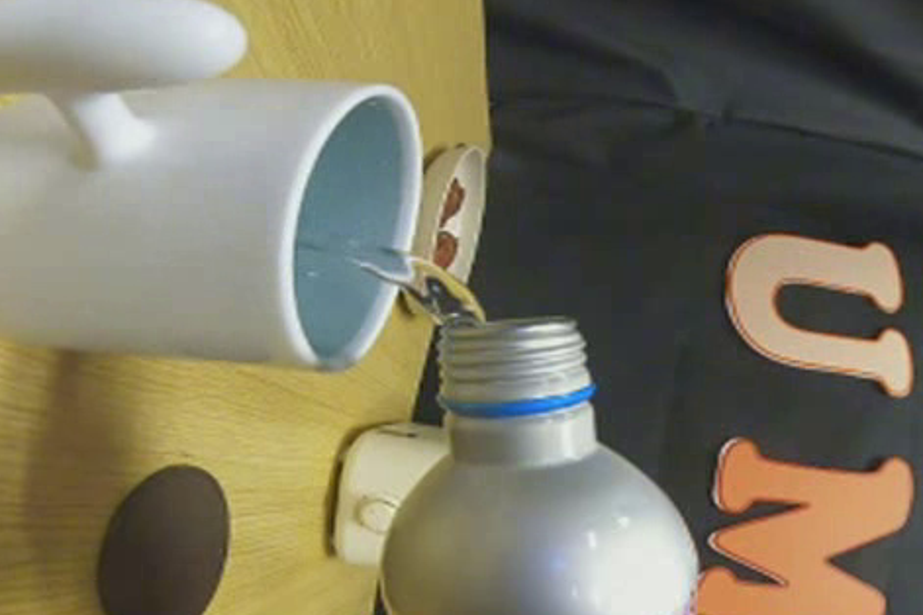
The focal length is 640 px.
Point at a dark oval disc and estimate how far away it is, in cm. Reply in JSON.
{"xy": [165, 549], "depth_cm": 22.6}
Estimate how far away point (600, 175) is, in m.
0.80
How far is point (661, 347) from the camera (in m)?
0.76
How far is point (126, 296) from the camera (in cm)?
9.4
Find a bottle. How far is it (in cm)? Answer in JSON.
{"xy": [539, 565], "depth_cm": 10.3}
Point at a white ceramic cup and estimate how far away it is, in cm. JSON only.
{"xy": [138, 206], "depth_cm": 8.5}
